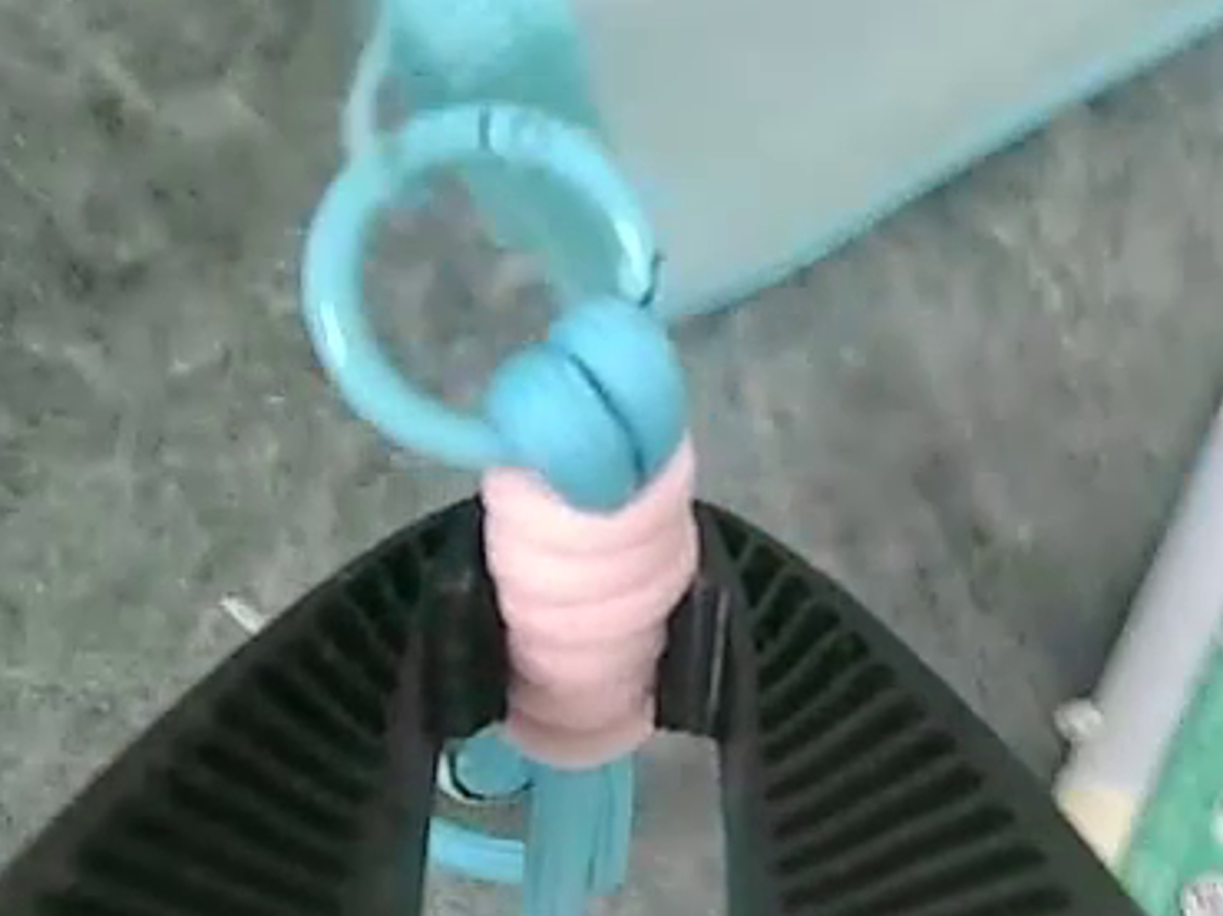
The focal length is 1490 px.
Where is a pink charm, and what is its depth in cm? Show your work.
Location: (590, 613)
Edge pixels: (504, 621), (678, 599)
Span in pixels = √((678 − 504)² + (621 − 599)²) = 175 px
Actual span ≈ 1.4 cm
Depth = focal length × actual span ÷ span in pixels = 1490 × 1.4 ÷ 175 = 11.9 cm
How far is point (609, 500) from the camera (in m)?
0.112
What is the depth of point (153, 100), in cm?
20.2
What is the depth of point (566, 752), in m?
0.130
